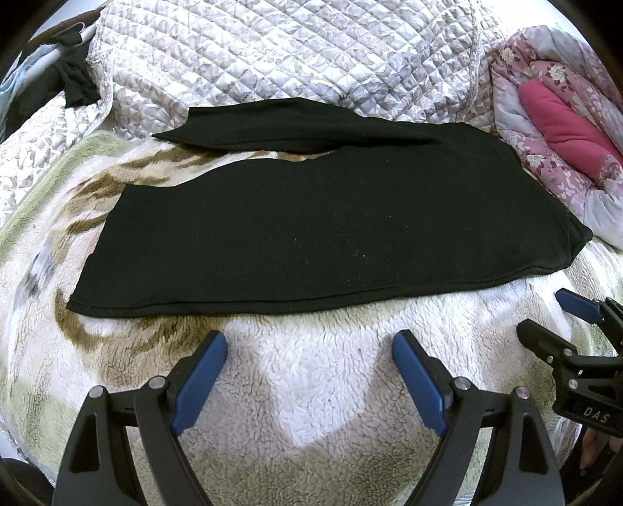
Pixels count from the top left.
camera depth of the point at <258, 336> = 111 millimeters
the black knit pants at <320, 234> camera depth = 144 millimeters
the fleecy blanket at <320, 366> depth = 102 millimeters
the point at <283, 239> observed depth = 142 millimeters
